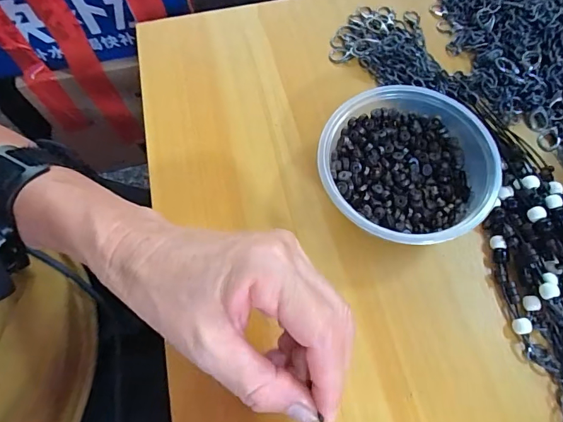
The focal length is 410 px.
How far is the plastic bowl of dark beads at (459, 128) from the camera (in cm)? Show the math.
Opposite edges: (317, 165), (501, 165)
Physical size ≈ 12.5 cm
Size in pixels = 501 − 317 = 184 px
Distance from the camera = focal length × physical size ÷ size in pixels = 410 × 12.5 ÷ 184 = 27.9 cm
